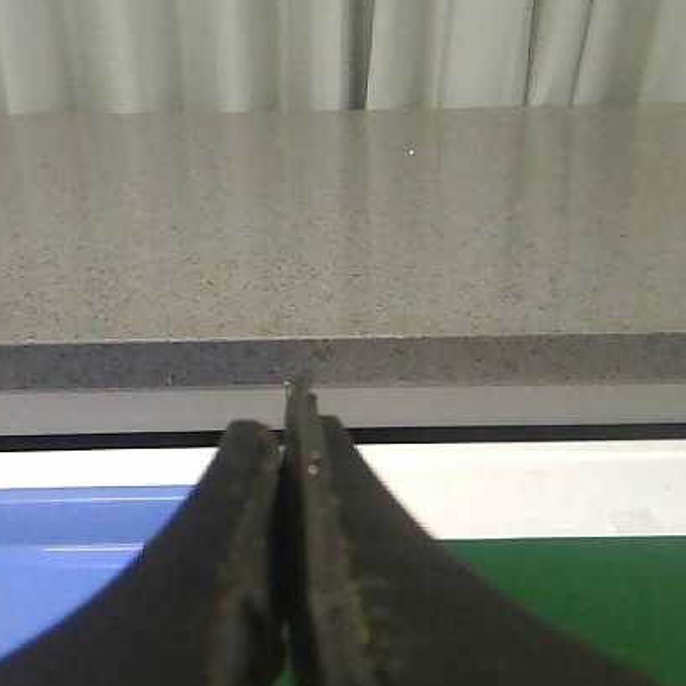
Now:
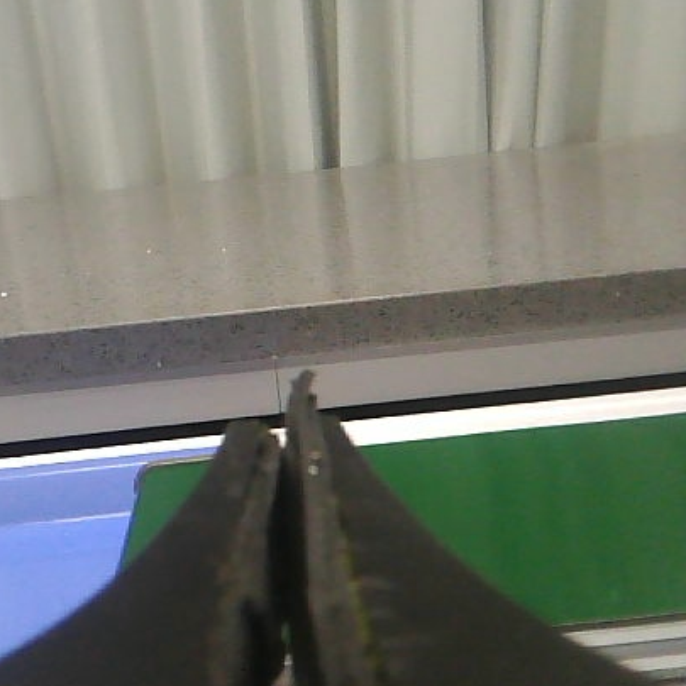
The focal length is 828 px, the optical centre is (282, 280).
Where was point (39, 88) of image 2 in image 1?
[55, 0]
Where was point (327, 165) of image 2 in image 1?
[353, 104]
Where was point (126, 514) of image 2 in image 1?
[130, 547]
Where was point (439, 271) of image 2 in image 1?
[462, 302]
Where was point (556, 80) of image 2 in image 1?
[605, 36]
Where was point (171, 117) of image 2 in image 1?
[194, 41]
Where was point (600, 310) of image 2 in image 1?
[621, 365]
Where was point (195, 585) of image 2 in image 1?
on the gripper
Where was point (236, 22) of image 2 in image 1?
out of view
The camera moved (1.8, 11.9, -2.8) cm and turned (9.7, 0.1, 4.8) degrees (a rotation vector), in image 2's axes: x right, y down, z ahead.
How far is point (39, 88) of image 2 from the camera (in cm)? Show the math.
Match in image 1: (55, 0)
Lens distortion: small
Without the rotation = (55, 0) rotated by (-9.7, -0.1, -4.8) degrees = (46, 168)
Shift in y = 168 - 88 = 80 px
Pixels from centre = 168 - 280 = -112 px
Depth = (focal length * move down - pixels from centre * move ahead) / shift = (828 * 11.9 - (-112) * (-2.8)) / 80 = (9853.2 - 313.6) / 80 = 9539.6 / 80 = 119.2 cm
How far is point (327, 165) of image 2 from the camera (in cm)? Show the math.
Match in image 1: (353, 104)
Lens distortion: small
Without the rotation = (353, 104) rotated by (-9.7, -0.1, -4.8) degrees = (341, 241)
Shift in y = 241 - 165 = 76 px
Pixels from centre = 241 - 280 = -39 px
Depth = (focal length * move down - pixels from centre * move ahead) / shift = (828 * 11.9 - (-39) * (-2.8)) / 76 = (9853.2 - 109.2) / 76 = 9744 / 76 = 128.2 cm
